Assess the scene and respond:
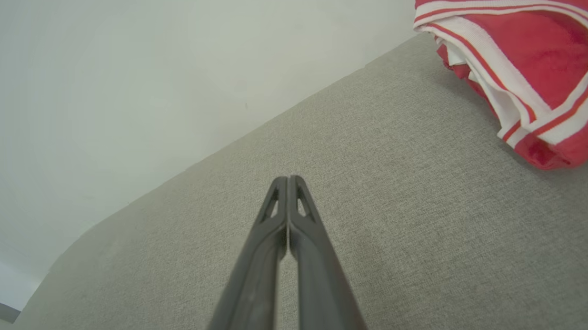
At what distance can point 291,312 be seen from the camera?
176 mm

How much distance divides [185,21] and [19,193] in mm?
705

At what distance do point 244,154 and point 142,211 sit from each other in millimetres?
221

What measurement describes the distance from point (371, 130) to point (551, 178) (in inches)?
6.01

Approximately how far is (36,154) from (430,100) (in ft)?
2.996

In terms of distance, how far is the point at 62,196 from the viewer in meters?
0.736

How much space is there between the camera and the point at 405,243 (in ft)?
0.571

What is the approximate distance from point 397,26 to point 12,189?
43.56 inches

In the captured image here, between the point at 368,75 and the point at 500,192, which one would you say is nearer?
the point at 500,192

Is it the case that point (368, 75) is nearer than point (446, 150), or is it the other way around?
point (446, 150)

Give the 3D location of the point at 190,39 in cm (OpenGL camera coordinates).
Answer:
(-21.9, 26.7, -56.1)

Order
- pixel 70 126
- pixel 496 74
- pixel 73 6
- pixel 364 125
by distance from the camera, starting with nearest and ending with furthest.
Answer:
pixel 496 74 < pixel 364 125 < pixel 73 6 < pixel 70 126

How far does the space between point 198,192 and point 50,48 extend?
50.8cm

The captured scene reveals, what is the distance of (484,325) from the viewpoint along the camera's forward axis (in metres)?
0.125

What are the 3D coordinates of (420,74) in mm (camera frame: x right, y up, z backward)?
(151, 108, -309)

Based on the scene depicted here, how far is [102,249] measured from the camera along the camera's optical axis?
419 millimetres

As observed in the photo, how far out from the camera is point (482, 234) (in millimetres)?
153

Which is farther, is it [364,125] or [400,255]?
[364,125]

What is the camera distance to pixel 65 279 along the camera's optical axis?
414 mm

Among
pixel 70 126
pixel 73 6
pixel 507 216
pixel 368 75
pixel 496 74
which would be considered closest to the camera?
pixel 507 216

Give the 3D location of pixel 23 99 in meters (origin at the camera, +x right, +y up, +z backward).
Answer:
(-0.639, 0.157, -0.599)

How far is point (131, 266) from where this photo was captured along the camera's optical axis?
0.330 metres

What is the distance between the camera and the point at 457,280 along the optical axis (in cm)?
14.5
